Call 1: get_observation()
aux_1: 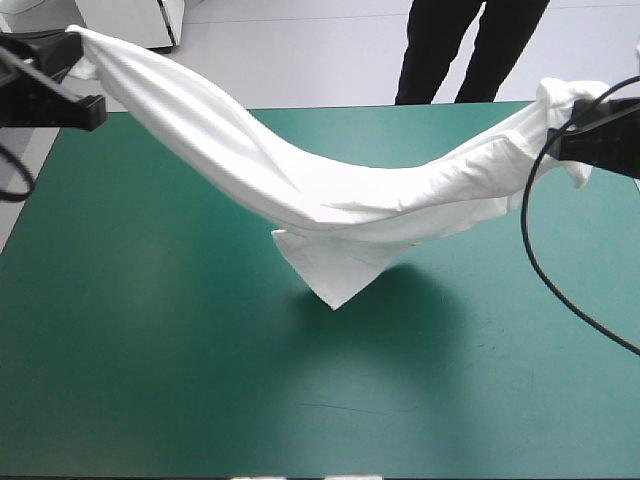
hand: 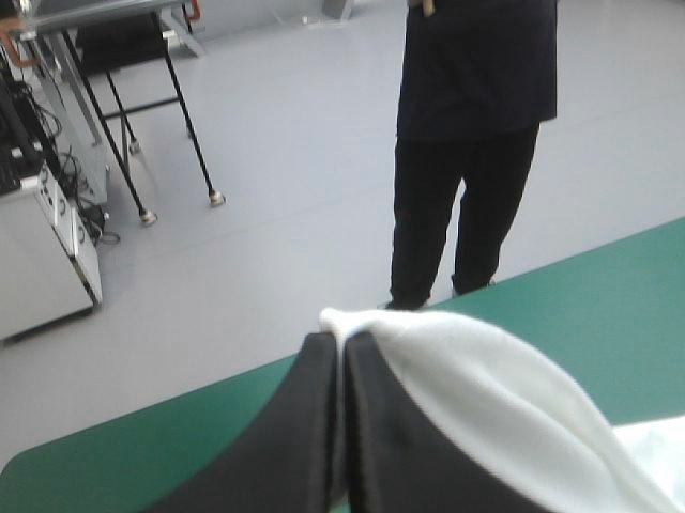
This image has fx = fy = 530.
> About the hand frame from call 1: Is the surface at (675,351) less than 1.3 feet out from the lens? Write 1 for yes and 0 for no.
0
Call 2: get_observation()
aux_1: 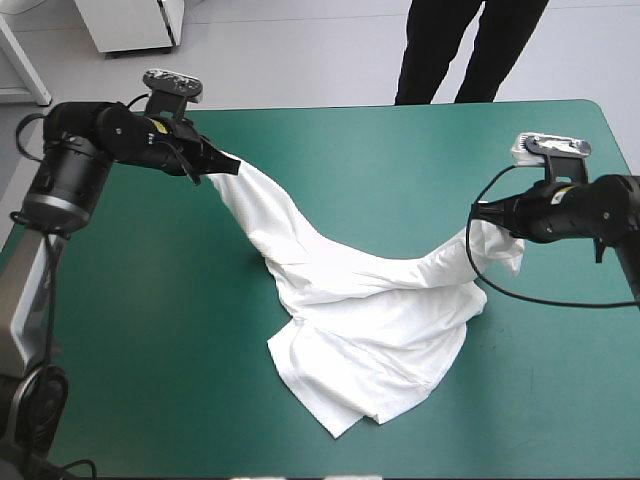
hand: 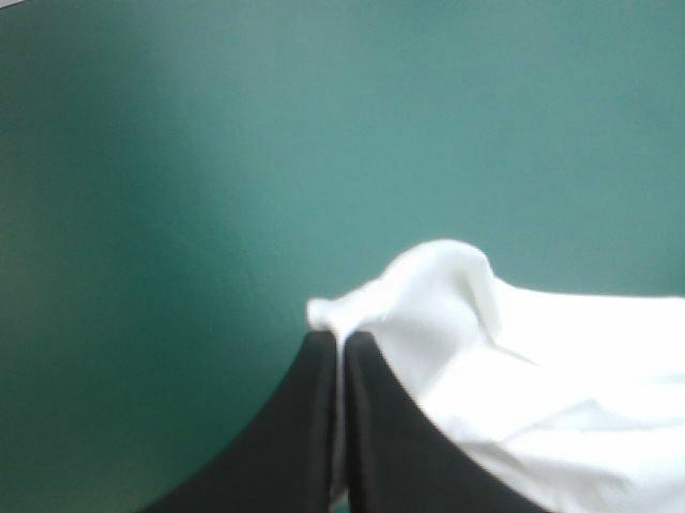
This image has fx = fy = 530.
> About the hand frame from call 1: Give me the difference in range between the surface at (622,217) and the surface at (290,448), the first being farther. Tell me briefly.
6.9 feet.
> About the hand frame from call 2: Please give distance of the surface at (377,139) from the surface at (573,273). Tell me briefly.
0.5 feet
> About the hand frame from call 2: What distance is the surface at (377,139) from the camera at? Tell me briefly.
Roughly 1.3 feet from the viewpoint.
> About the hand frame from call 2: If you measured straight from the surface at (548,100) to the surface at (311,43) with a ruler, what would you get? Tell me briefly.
Around 0.6 feet.
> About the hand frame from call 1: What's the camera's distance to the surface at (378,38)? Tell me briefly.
Roughly 14.7 feet.
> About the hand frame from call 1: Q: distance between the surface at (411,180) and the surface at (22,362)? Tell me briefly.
~5.4 feet
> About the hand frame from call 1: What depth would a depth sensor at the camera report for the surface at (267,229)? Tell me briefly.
About 8.1 feet.
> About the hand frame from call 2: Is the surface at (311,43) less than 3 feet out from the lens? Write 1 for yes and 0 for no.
1
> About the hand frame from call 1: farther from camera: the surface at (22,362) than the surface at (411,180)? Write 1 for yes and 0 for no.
1
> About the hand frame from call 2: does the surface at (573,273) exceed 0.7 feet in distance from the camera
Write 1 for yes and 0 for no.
1
